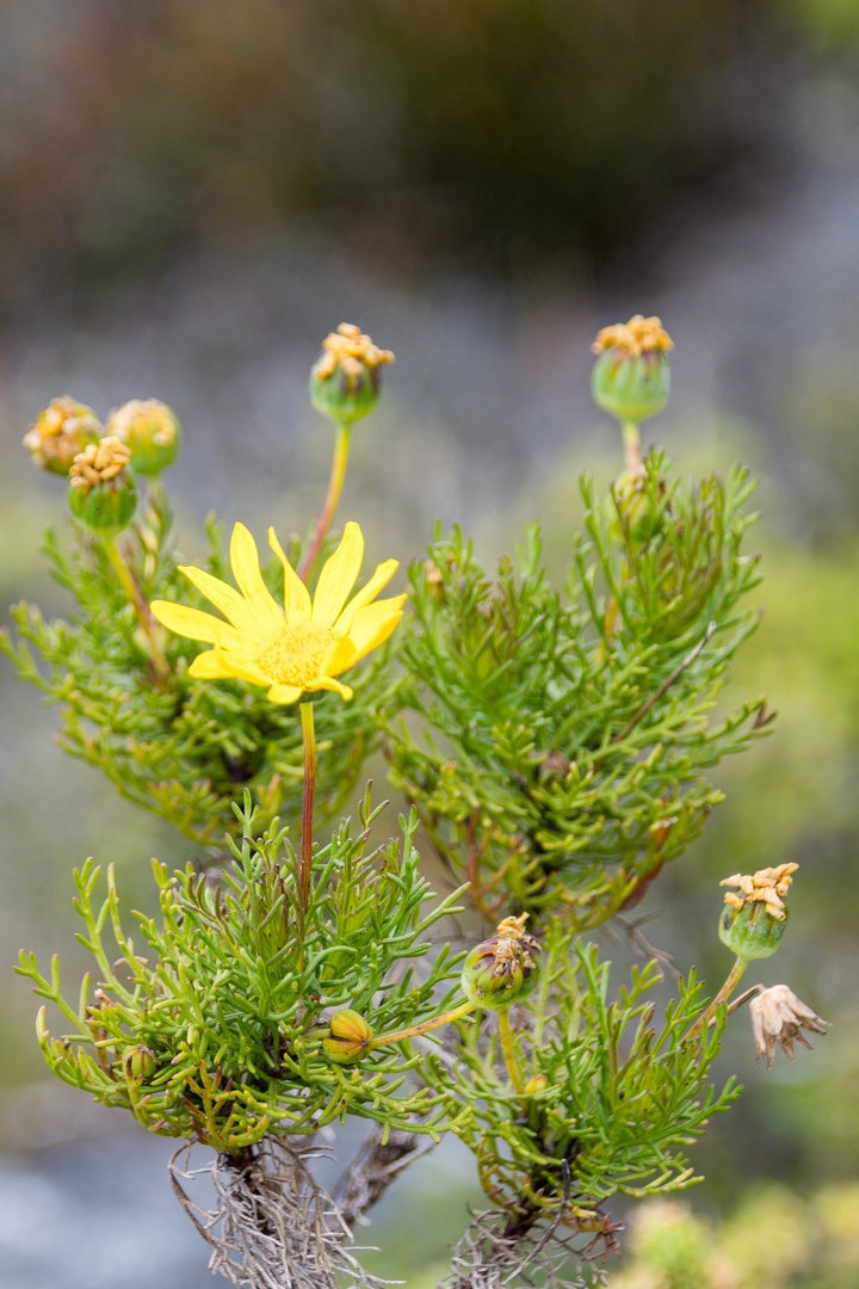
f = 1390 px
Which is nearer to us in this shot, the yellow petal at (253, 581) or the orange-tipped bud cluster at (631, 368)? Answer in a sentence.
That's the yellow petal.
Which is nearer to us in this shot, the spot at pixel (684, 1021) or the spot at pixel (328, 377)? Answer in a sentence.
That's the spot at pixel (684, 1021).
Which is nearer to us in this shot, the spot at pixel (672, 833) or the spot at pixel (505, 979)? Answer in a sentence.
That's the spot at pixel (505, 979).
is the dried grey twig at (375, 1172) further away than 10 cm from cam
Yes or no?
yes
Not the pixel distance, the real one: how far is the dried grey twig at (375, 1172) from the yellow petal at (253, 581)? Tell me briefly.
Around 8.1 cm.
